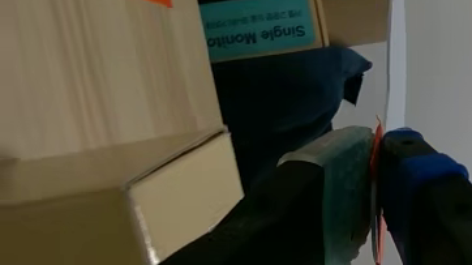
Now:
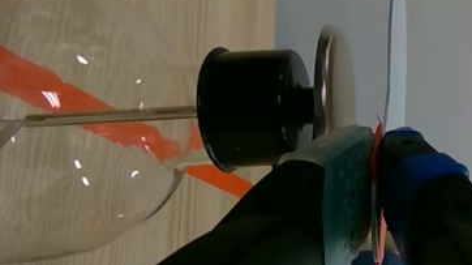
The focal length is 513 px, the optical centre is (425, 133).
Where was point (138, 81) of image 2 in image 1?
out of view
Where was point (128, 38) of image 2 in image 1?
out of view
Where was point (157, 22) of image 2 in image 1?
out of view
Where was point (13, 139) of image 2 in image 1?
out of view
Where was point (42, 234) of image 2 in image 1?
out of view
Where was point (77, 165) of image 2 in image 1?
out of view
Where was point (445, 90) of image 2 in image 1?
out of view
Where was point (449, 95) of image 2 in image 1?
out of view
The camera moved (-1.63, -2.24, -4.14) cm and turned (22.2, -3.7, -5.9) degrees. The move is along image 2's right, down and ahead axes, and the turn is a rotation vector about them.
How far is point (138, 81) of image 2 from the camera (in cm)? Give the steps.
In image 1: out of view, so can't triangulate
Estimated depth ≈ 33.6 cm
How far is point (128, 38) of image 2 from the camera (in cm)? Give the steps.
In image 1: out of view, so can't triangulate
Estimated depth ≈ 32.6 cm
